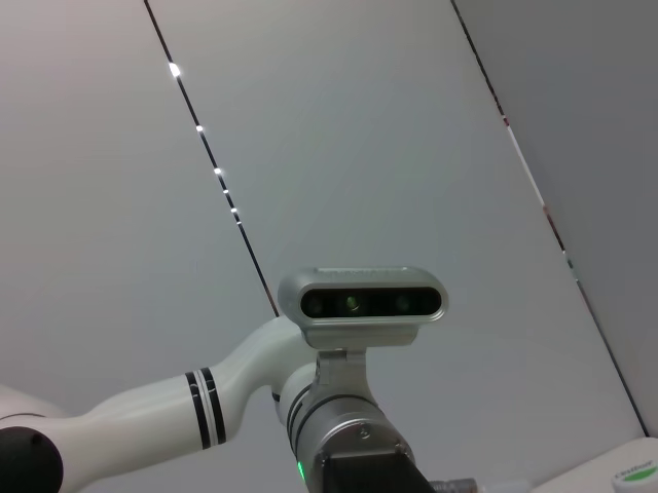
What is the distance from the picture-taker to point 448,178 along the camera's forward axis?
2.845ft

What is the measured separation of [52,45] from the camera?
81.5cm

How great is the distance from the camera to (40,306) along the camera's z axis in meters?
0.788

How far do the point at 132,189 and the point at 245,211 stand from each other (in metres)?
0.147

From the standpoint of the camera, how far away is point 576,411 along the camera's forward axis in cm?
85.7

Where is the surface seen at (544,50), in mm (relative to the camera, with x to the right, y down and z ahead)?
(243, -231, 733)

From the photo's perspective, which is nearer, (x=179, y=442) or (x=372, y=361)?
(x=179, y=442)

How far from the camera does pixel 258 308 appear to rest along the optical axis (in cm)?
82.5

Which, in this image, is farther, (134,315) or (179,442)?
(134,315)

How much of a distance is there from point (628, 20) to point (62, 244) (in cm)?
68.8

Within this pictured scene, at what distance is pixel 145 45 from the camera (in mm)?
831

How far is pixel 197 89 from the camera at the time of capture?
839mm

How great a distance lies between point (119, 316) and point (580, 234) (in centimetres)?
60.6

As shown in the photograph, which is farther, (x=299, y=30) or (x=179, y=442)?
(x=299, y=30)

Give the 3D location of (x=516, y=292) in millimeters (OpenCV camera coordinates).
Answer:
(249, 61, 862)

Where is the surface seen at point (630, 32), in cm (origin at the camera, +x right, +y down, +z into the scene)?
(27.8, -20.4, 59.4)

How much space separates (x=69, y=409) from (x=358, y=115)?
53.6 cm

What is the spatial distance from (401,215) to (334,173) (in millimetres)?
109

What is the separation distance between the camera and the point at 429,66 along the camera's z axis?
0.878 meters

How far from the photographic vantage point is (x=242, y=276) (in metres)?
0.827

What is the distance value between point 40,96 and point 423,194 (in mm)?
517
